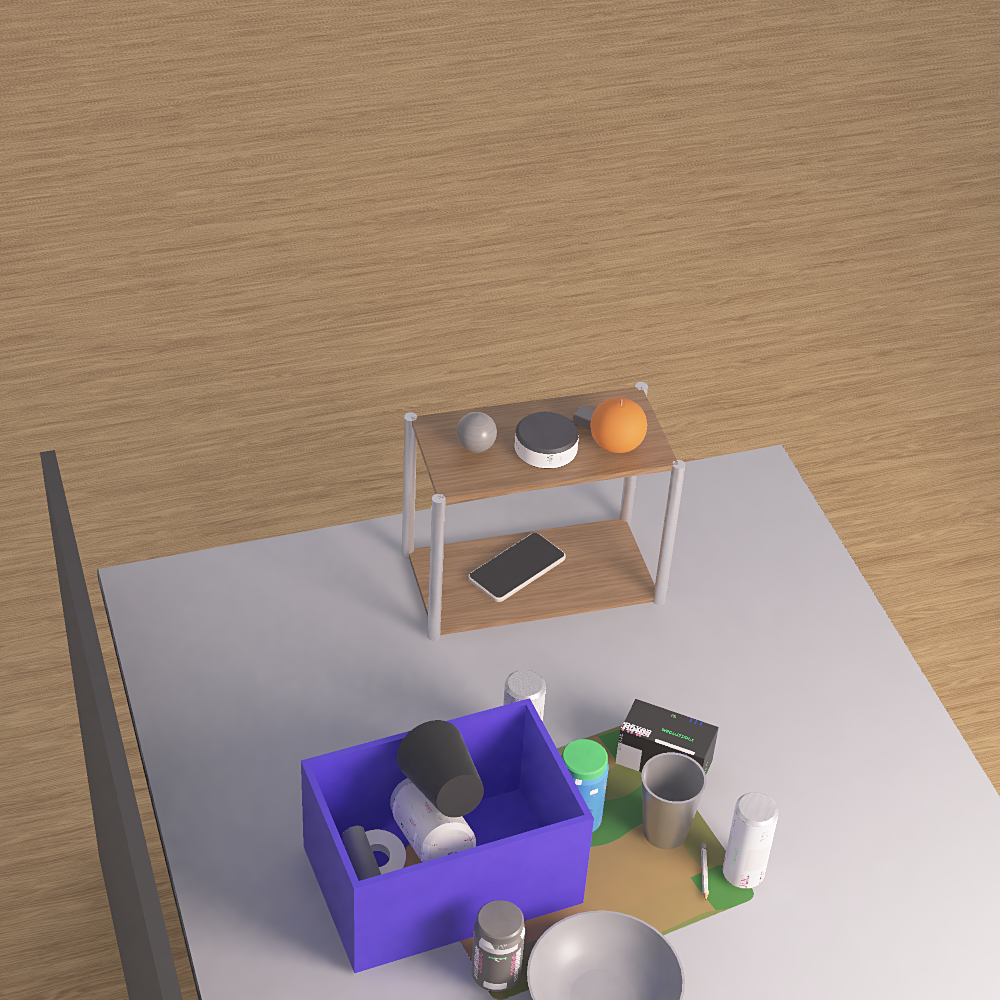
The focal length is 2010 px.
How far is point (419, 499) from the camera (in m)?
4.010
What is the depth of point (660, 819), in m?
2.519
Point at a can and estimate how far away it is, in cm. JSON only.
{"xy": [546, 440], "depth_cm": 268.1}
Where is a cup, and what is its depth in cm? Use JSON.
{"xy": [441, 767], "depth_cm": 238.6}
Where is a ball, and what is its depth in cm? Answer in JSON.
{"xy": [476, 432], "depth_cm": 267.1}
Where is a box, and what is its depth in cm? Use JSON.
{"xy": [663, 736], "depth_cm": 261.3}
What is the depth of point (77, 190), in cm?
472.9
